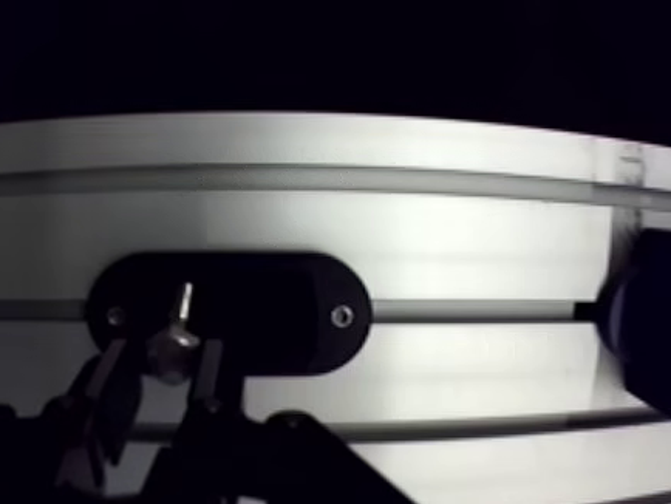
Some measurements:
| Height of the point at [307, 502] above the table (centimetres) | 11.1 |
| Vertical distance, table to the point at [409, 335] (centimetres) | 0.0 |
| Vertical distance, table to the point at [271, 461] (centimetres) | 10.4 |
